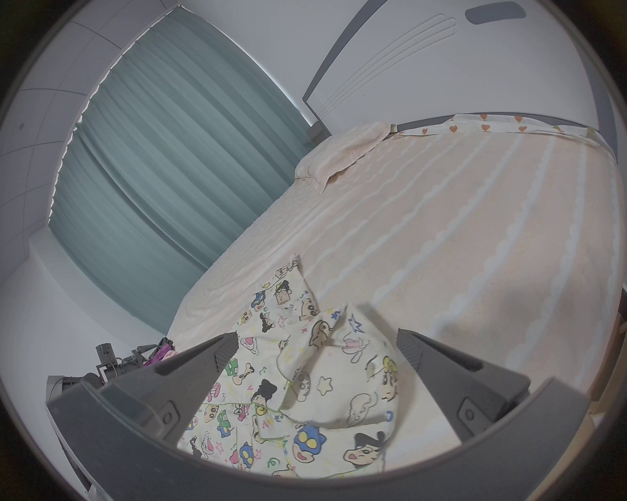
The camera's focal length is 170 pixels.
Range to point (439,385)?
1.9 in
Depth reading at point (393,364)?
4.8 in
Judge whether point (378,252) lies more than 21 in away from the camera.
no
I need the actual distance from point (378,252) to point (248,110), not the on-screen one.
64.5 in
Estimate the true distance between point (439,385) and point (393,364).
3.5 in
farther from camera: point (248,110) than point (335,122)?
yes
What distance is point (381,142) from the camera at?
23.3 in
